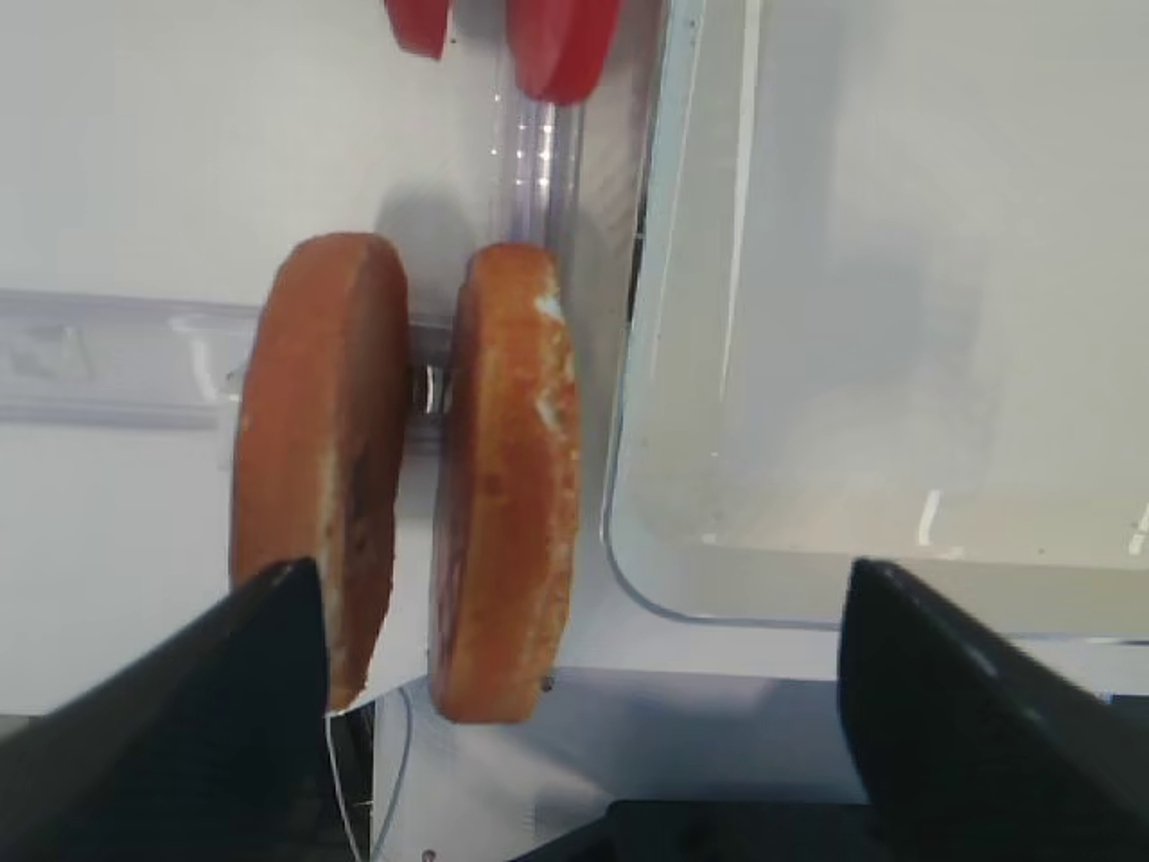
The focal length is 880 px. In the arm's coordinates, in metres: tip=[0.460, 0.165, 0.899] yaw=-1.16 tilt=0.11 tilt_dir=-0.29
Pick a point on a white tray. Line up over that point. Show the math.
White tray: pixel (887, 360)
Spot straight below the gripper: (572, 523)
Error right in the picture ≈ 0.094 m
Error up in the picture ≈ 0.000 m
Picture right, in the arm's axes = (cos(yaw), sin(yaw)) = (cos(-1.16), sin(-1.16)) = (0.399, -0.917)
Picture up, in the arm's axes = (-sin(yaw), cos(yaw)) = (0.917, 0.399)
Move = error right * picture right + error up * picture up = 0.094 * (0.399, -0.917) + 0.000 * (0.917, 0.399) = (0.038, -0.086) m
New position = tip + move = (0.460, 0.165) + (0.038, -0.086) = (0.498, 0.079) m
Length of the move = sqrt(0.038^2 + (-0.086)^2) = 0.094 m
Lined up to begin with (within 0.02 m)? 0.094 >= 0.02, so no
